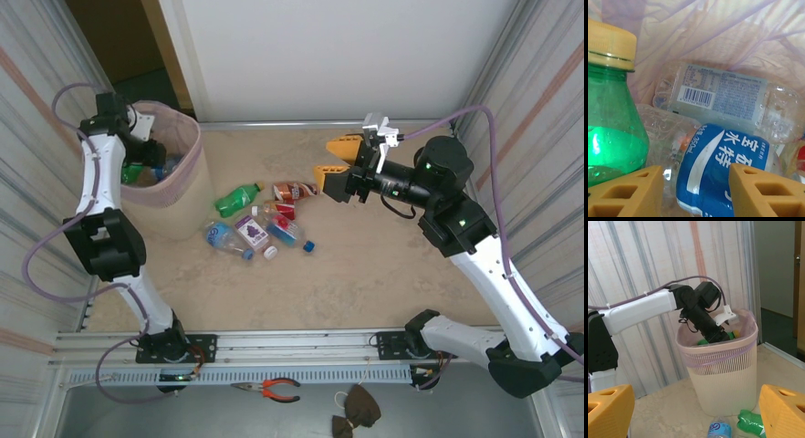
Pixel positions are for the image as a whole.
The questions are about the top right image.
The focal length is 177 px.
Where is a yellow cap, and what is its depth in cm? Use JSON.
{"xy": [599, 43], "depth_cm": 6.9}
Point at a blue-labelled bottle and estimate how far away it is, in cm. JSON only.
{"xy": [717, 167], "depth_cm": 10.0}
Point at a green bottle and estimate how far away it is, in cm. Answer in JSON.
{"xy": [596, 136], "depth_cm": 7.3}
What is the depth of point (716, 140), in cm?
10.9
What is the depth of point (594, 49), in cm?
6.9
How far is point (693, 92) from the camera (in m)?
0.156
